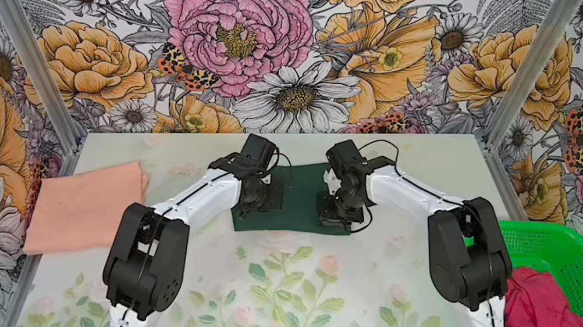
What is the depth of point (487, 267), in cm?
59.8
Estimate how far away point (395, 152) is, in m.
0.816
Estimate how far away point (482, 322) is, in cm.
61.1
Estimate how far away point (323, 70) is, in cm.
111.0
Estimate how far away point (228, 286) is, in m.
0.953
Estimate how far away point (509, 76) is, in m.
1.128
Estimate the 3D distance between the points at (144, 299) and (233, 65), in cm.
68.2
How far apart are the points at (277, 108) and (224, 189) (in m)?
0.544
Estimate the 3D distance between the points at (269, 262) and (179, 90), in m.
0.507
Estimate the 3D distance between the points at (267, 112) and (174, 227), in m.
0.688
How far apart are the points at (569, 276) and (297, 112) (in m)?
0.735
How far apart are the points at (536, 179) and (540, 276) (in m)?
0.273
